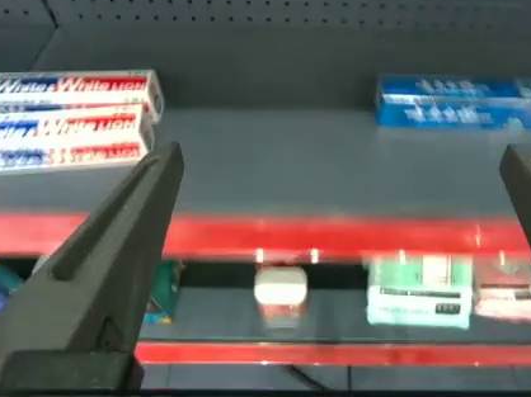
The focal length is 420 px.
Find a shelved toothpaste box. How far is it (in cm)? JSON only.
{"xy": [87, 137], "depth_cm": 38.9}
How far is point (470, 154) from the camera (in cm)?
43.0
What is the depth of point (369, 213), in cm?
38.1
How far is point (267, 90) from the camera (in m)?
0.488
